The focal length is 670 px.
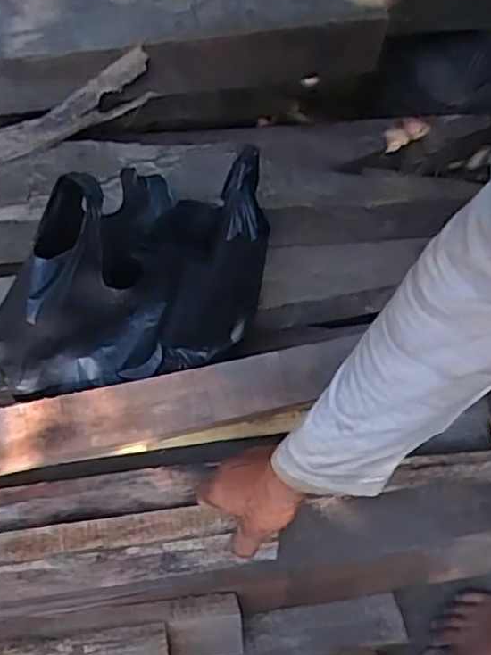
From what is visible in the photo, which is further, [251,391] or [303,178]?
[303,178]

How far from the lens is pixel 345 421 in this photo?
49.6cm

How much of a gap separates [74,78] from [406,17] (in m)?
0.54

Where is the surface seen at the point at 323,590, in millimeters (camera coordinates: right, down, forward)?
(92, 314, 768)

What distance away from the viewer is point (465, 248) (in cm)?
39.6

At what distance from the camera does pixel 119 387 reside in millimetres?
691

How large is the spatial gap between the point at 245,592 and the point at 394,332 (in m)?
0.44

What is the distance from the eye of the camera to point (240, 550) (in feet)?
1.99

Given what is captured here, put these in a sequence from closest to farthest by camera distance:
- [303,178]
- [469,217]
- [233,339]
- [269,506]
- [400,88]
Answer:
1. [469,217]
2. [269,506]
3. [233,339]
4. [303,178]
5. [400,88]

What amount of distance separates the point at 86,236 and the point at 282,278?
32.4 centimetres

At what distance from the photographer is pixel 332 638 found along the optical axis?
30.11 inches

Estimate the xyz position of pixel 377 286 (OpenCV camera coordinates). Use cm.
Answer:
(15.9, -4.5, 85.0)

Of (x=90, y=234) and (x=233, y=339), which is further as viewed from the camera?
(x=233, y=339)

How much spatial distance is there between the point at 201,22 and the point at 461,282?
2.087 ft

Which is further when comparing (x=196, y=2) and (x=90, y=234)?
(x=196, y=2)

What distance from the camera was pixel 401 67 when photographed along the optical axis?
114.4 centimetres

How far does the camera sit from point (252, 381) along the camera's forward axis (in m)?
0.71

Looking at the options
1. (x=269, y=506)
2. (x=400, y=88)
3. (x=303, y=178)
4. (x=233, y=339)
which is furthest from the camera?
(x=400, y=88)

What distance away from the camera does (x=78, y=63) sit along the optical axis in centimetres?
83.4

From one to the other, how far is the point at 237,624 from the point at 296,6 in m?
0.76

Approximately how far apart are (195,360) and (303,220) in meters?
0.22

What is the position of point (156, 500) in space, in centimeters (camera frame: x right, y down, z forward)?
(-9.4, 18.4, 68.1)

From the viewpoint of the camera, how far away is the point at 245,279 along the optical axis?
70.2 centimetres
